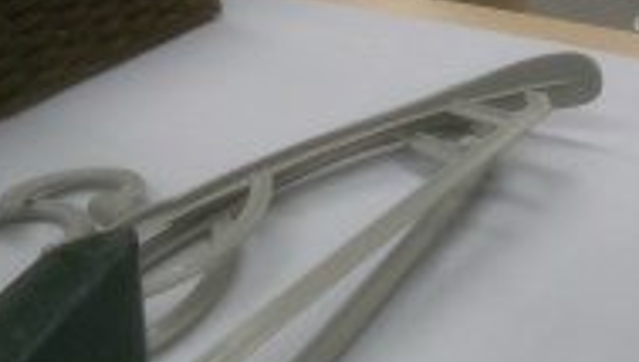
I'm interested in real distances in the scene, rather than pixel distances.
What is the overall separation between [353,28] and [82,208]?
9.73 inches

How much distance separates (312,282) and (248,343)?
0.036 meters

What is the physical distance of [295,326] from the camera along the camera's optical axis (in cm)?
27.1

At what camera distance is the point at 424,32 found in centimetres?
50.2

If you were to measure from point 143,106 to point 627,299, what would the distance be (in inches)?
11.35

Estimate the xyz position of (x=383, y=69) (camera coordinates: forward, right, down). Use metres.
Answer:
(0.457, 0.040, -0.068)

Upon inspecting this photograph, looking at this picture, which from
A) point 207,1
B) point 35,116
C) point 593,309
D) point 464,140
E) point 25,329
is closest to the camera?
point 25,329

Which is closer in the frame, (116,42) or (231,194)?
(231,194)

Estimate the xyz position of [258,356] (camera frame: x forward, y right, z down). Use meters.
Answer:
(0.259, -0.021, 0.062)

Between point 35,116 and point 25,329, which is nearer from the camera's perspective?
point 25,329

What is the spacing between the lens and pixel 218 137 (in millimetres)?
398

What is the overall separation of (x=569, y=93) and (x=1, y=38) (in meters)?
0.313

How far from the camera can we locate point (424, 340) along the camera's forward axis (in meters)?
0.260

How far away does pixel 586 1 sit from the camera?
84.59 inches

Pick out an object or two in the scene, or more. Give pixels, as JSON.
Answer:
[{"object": "hangers", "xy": [404, 228]}]

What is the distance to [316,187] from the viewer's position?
0.349 metres

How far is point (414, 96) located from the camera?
1.382 feet

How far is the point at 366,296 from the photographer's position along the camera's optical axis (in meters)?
0.280
